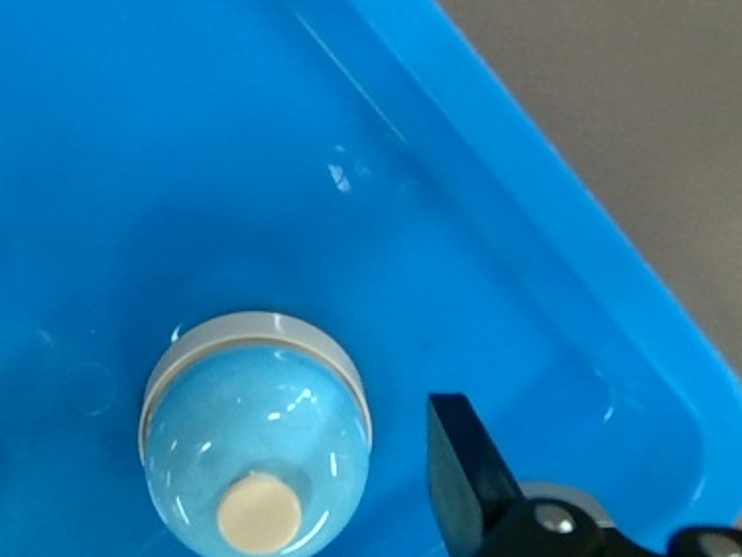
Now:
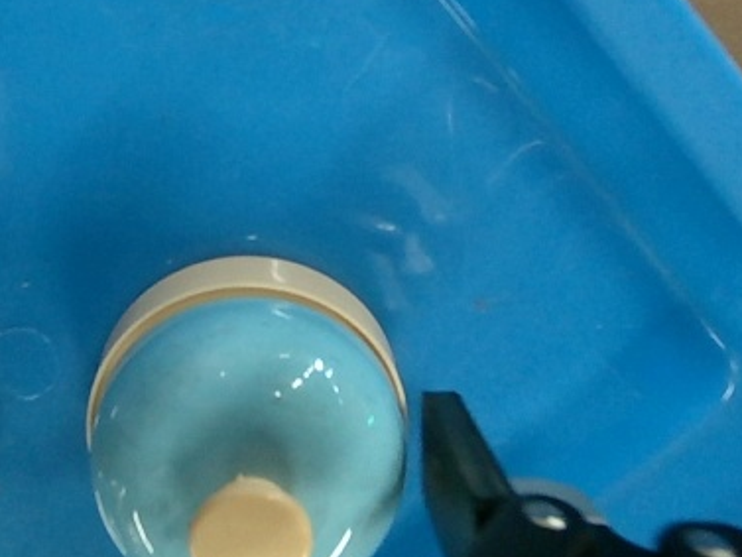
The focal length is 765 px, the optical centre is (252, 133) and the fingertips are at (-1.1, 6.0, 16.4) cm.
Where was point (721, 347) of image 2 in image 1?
[602, 378]
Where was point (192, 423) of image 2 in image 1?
[218, 435]
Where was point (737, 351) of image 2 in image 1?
[613, 381]
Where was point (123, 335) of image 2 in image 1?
[166, 371]
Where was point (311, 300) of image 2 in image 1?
[301, 346]
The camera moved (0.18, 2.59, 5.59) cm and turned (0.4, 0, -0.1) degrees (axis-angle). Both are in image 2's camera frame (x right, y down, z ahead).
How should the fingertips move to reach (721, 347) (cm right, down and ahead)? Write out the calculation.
Match in image 1: (602, 378)
Lens distortion: small
Without the rotation = (602, 378) rotated by (-0.4, 0, 0.1) degrees = (602, 385)
Parallax in x = 602 - 721 = -119 px
Pixels from centre = 602 - 252 = 350 px
Depth = (focal length * move right - pixels from centre * move ahead) / parallax = (765 * 0.18 - 350 * 5.59) / (-119) = (137.7 - 1956.5) / (-119) = -1818.8 / (-119) = 15.3 cm
Right of the camera = (x - centre x) * depth / focal length = (721 - 252) * 15.3 / 765 = 9.4 cm
Down from the camera = (y - centre y) * depth / focal length = (347 - 133) * 15.3 / 765 = 4.3 cm
Offset = (right, down, depth) - fingertips = (9.4, 4.3, 15.3) - (-1.1, 6.0, 16.4) = (10.5, -1.7, -1.1) cm
Between the fingers? no
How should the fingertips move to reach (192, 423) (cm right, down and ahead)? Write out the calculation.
Match in image 1: (218, 435)
Lens distortion: small
Without the rotation = (218, 435) rotated by (-0.4, 0, 0.1) degrees = (217, 441)
Parallax in x = 217 - 192 = 25 px
Pixels from centre = 217 - 252 = -35 px
Depth = (focal length * move right - pixels from centre * move ahead) / parallax = (765 * 0.18 - (-35) * 5.59) / 25 = (137.7 - (-195.65)) / 25 = 333.35 / 25 = 13.3 cm
Right of the camera = (x - centre x) * depth / focal length = (192 - 252) * 13.3 / 765 = -1.0 cm
Down from the camera = (y - centre y) * depth / focal length = (423 - 133) * 13.3 / 765 = 5.0 cm
Offset = (right, down, depth) - fingertips = (-1.0, 5.0, 13.3) - (-1.1, 6.0, 16.4) = (0.1, -1.0, -3.1) cm
Between the fingers? maybe
